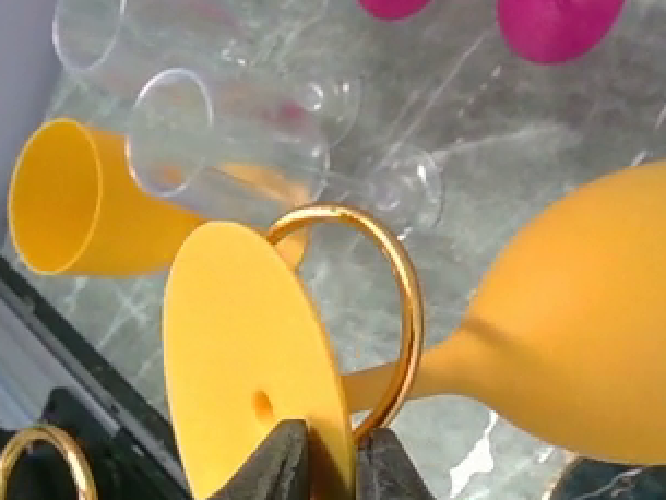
Could you estimate how far the point at <108, 324> is from the camera in centimeters? Answer in a sentence. In this image, the depth of the point at <108, 324> is roughly 69.4 cm.
Quick one: depth of the point at <527, 31> in centimeters? Answer in a sentence. From the lens, the point at <527, 31> is about 48.1 cm away.
From this vantage point, how far off is the point at <549, 383> in centimeters? Answer in a sentence. From where the picture was taken, the point at <549, 383> is about 20.0 cm away.
Hey, which is nearer the camera, the point at <509, 75> or the point at <306, 42>? Answer in a sentence. Depth-wise, of the point at <509, 75> and the point at <306, 42>, the nearer is the point at <509, 75>.
Kindly provide the distance between the point at <549, 383> and the point at <175, 177>. Use centimeters. Answer in a sentence. The point at <175, 177> lies at a distance from the point at <549, 383> of about 24.2 cm.
